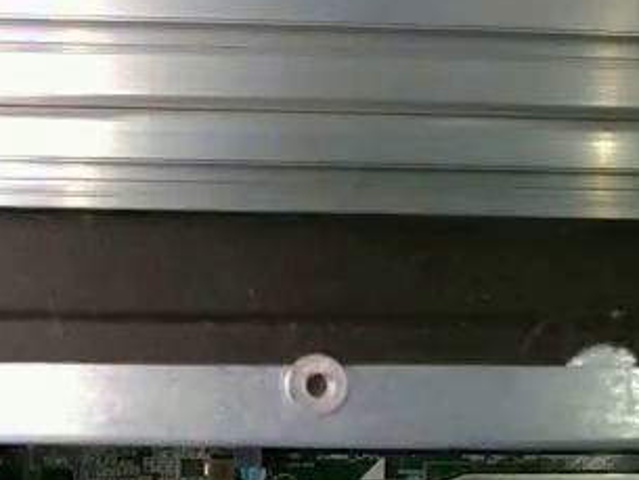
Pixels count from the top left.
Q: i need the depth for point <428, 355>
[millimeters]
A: 66 millimeters, roughly.
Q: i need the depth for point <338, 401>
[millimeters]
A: 65 millimeters, roughly.
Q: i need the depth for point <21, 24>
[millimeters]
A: 223 millimeters, roughly.
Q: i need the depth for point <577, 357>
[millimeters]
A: 66 millimeters, roughly.
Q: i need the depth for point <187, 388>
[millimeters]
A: 65 millimeters, roughly.
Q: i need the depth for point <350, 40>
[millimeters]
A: 230 millimeters, roughly.
